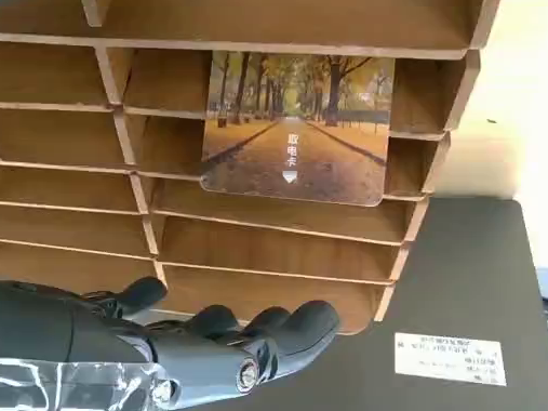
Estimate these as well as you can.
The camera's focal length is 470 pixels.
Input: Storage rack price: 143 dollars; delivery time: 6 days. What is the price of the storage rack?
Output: 143 dollars
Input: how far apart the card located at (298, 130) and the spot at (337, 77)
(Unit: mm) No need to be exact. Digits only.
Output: 19
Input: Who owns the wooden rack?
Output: Can't tell from the photo
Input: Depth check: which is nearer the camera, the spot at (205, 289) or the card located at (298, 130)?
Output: card located at (298, 130)
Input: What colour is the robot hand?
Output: Black and dark grey
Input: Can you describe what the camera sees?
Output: A dark robotic hand reaches in from the lower left towards a brown wooden rack with many narrow compartments. A card showing a tree-lined autumn path rests in the rack. To the right is a dark panel with a white printed label on it.
